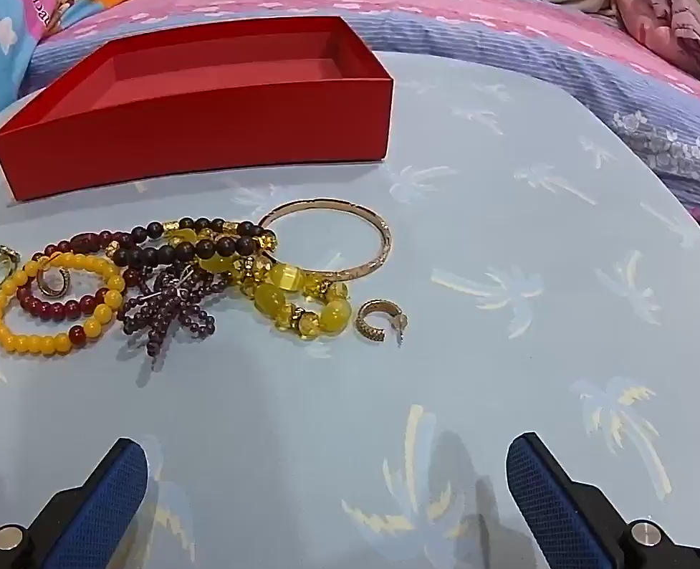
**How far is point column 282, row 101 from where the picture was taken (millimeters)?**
Approximately 219 millimeters

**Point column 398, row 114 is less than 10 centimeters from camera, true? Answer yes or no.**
No

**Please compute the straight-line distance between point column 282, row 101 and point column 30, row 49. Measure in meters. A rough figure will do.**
Approximately 0.52 meters

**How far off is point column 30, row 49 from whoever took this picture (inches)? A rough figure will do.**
Approximately 17 inches

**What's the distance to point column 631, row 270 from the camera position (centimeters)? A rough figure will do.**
Approximately 20 centimeters

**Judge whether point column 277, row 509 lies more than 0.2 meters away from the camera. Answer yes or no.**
No

